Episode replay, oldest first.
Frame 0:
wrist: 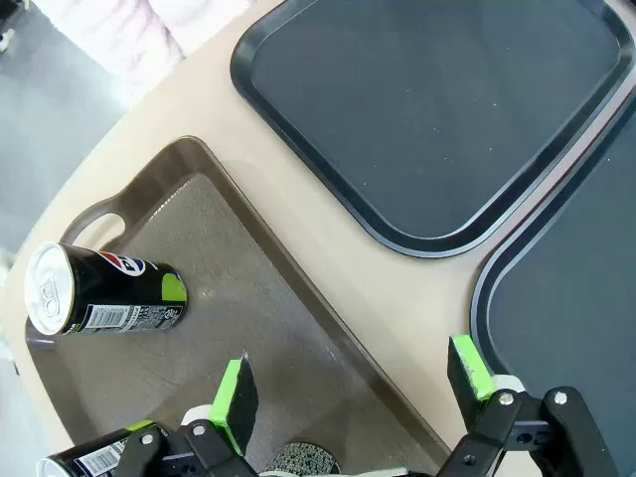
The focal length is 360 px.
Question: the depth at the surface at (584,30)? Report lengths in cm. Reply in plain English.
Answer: From the lens, the surface at (584,30) is about 23.0cm away.

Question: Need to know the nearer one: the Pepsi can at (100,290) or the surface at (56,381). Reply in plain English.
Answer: Looking at the Pepsi can at (100,290) and the surface at (56,381), the camera sits closer to the Pepsi can at (100,290).

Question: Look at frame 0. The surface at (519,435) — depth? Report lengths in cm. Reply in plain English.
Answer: The camera is separated from the surface at (519,435) by 8.4cm.

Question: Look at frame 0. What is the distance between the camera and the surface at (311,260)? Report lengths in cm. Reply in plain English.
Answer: The depth of the surface at (311,260) is 25.4cm.

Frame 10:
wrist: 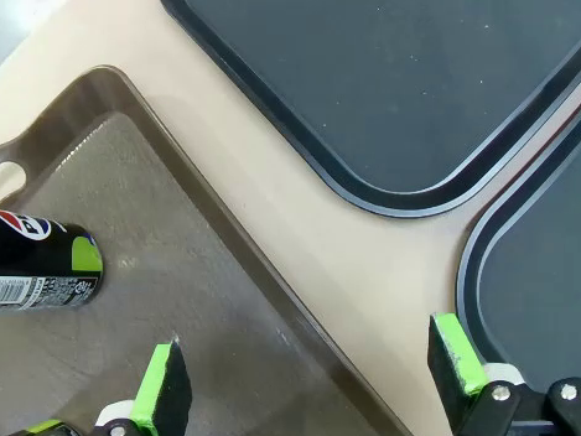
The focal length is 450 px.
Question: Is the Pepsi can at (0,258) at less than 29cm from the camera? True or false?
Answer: true

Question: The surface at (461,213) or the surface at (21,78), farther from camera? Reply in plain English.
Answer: Between the surface at (461,213) and the surface at (21,78), the greater distance from the camera belongs to the surface at (21,78).

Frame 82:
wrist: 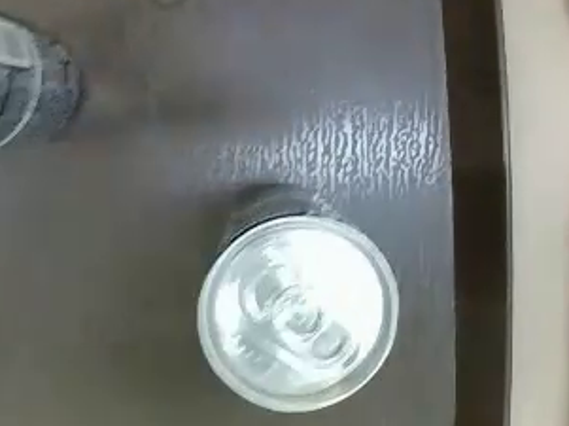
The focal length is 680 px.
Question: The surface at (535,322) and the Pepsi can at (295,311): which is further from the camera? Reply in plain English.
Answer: In this photo, of the surface at (535,322) and the Pepsi can at (295,311), the more distant one is the surface at (535,322).

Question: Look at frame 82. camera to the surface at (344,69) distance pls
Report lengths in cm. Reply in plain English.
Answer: The surface at (344,69) appears at a camera distance of 28.5cm.

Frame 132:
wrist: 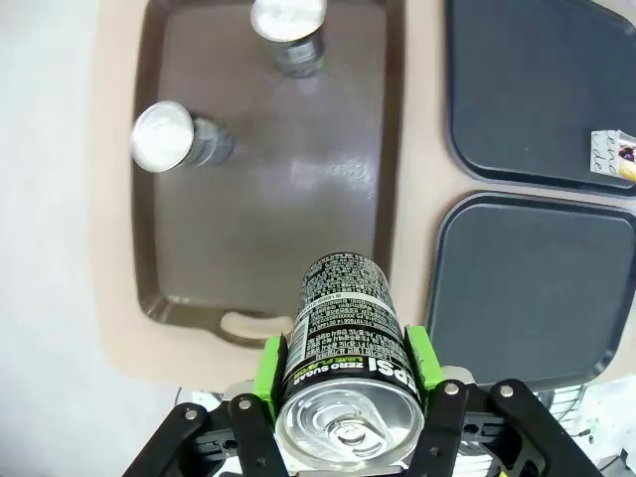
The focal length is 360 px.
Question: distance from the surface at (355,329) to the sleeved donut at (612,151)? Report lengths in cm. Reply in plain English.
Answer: The Euclidean distance from the surface at (355,329) to the sleeved donut at (612,151) measures 40.9cm.

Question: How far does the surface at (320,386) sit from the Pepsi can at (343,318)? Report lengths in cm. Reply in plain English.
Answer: The real-world distance between the Pepsi can at (343,318) and the surface at (320,386) is approximately 3.3cm.

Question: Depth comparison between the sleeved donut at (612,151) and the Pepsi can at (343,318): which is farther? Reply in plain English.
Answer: Depth comparison of the sleeved donut at (612,151) and the Pepsi can at (343,318): the farther is the sleeved donut.

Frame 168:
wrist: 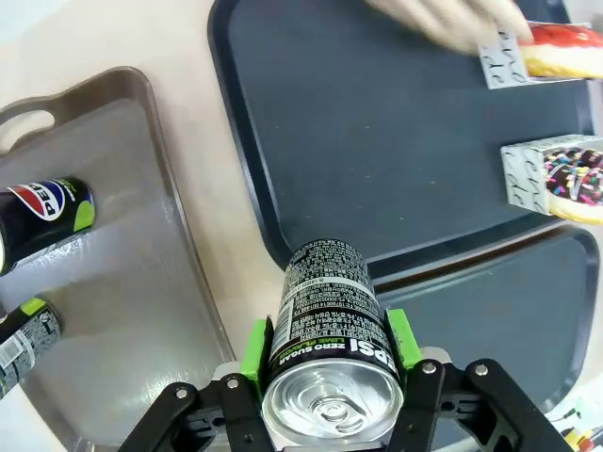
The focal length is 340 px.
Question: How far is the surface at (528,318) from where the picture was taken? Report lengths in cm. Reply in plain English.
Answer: The range from the camera to the surface at (528,318) is 30.9cm.

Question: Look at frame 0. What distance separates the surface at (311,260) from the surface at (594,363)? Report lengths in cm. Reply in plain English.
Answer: The segment joining the surface at (311,260) and the surface at (594,363) has a length of 22.9cm.

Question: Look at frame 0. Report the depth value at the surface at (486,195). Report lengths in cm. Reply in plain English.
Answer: The distance between the camera and the surface at (486,195) comes out to 23.5cm.

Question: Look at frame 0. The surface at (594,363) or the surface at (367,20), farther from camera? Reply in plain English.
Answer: Ranking the surface at (594,363) and the surface at (367,20) by depth, the farther comes out as the surface at (367,20).

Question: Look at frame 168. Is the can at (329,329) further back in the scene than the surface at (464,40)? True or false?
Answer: false

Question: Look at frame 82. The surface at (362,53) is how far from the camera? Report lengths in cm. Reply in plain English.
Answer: Looking through the camera, the surface at (362,53) is about 28.5cm away.

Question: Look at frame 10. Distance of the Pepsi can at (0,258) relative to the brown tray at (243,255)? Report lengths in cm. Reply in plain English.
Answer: A string stretched from the brown tray at (243,255) to the Pepsi can at (0,258) would measure 12.9cm.

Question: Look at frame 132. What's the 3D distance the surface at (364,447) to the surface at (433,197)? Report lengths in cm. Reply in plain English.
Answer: The Euclidean distance from the surface at (364,447) to the surface at (433,197) measures 31.8cm.

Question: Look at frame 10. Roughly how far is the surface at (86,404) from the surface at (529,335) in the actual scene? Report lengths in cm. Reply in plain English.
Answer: As the crow flies, the surface at (86,404) to the surface at (529,335) is 27.6cm.

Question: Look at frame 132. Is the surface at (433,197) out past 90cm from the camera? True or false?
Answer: false

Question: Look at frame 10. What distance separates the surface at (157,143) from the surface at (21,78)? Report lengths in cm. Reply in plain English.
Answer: Between the surface at (157,143) and the surface at (21,78), the distance is 14.2cm.

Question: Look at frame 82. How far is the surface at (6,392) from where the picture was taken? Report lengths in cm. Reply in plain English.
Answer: By my estimate, the surface at (6,392) is 29.7cm from the camera.

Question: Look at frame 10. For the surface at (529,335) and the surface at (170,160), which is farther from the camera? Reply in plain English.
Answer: Comparing the surface at (529,335) with the surface at (170,160), the object at greater depth is the surface at (170,160).

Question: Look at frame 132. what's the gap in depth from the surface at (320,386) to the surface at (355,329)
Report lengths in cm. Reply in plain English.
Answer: Along the optical axis, the surface at (355,329) is offset behind the surface at (320,386) by 2.2cm.

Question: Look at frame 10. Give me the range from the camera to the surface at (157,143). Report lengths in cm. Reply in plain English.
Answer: The estimated depth of the surface at (157,143) from the camera is 26.3cm.

